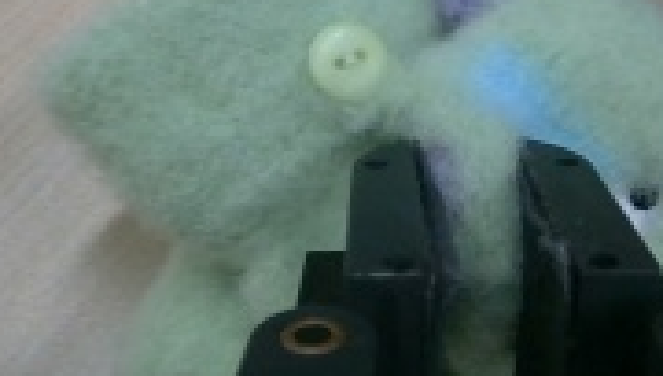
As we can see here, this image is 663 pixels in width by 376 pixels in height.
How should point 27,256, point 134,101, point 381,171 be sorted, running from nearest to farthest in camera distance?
1. point 381,171
2. point 134,101
3. point 27,256

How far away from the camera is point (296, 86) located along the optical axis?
11.2 cm

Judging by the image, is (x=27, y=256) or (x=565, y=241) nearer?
(x=565, y=241)

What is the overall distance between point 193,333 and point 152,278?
0.02 meters

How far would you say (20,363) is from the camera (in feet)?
0.43

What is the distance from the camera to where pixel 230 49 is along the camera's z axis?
0.11 m

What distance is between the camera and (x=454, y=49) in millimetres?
108

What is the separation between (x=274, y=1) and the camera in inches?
4.46

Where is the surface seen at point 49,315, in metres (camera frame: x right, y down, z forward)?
(-0.045, 0.020, 0.134)

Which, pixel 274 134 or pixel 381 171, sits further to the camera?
pixel 274 134

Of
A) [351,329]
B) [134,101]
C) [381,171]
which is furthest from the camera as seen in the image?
[134,101]

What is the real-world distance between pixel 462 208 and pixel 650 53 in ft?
0.14

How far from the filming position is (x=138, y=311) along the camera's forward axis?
0.14m

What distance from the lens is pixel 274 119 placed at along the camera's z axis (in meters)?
0.11

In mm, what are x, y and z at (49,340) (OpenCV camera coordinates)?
(-44, 24, 132)

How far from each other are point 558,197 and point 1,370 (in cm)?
9.2

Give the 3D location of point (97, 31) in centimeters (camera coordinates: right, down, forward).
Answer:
(-3.1, -2.1, 11.0)

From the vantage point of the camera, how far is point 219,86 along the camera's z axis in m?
0.11

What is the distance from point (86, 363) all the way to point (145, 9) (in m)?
0.06

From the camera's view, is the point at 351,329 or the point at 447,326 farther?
the point at 447,326

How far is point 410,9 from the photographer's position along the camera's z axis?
119 millimetres

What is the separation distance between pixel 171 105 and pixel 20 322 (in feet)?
0.16

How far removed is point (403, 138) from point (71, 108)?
46 mm
